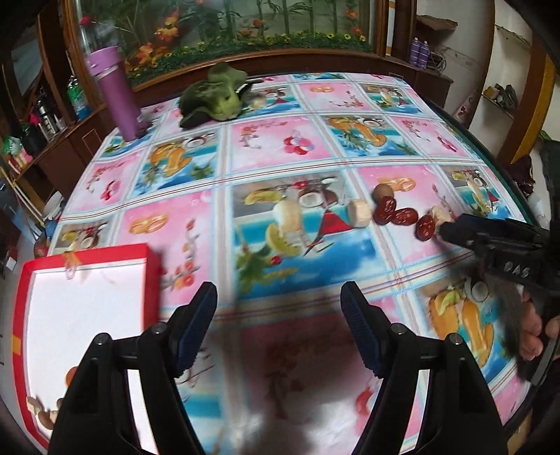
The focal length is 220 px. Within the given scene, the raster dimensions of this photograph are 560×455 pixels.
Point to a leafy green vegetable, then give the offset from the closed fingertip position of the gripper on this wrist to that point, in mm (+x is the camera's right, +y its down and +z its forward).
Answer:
(214,95), offset (-94, -235, 132)

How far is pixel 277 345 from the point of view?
0.437ft

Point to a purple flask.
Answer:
[116,91]

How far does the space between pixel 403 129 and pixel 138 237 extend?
16.10 inches

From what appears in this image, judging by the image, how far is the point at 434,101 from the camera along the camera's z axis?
0.97 m

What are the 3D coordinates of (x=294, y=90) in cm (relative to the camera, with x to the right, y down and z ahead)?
(3.4, -28.1, 36.6)

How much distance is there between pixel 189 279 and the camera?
16.5 cm

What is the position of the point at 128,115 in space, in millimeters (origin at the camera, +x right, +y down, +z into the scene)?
(-284, -219, 292)

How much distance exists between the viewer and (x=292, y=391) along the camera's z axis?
11.3cm

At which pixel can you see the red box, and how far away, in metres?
(111,255), 0.156 metres

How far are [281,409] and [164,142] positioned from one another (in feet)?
1.23

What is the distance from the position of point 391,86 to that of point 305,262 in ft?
1.62

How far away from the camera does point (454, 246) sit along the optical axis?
163mm

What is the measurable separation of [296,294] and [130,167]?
307 millimetres

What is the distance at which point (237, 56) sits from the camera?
0.81 meters

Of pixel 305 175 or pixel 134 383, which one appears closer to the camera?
pixel 134 383

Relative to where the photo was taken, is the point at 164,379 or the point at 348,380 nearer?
the point at 164,379

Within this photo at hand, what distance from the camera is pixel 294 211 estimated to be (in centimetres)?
19.7

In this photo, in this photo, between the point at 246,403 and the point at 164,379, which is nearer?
the point at 164,379

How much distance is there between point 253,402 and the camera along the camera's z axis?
11.0 cm
